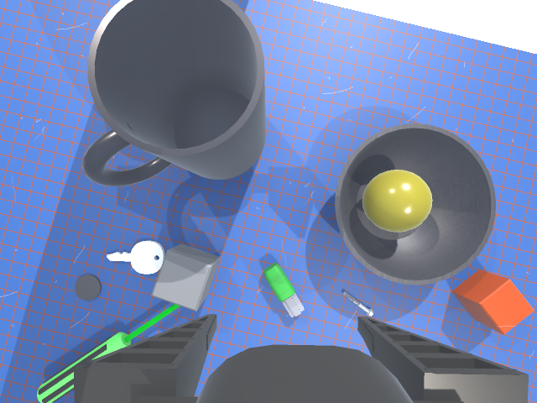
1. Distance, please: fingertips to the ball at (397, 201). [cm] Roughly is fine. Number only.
10
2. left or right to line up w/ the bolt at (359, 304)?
right
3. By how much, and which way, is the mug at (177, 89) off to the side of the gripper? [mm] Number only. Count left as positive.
74
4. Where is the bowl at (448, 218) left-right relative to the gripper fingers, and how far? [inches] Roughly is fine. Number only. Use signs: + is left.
-5
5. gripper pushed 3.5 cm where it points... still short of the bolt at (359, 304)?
yep
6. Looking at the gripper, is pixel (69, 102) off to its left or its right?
left
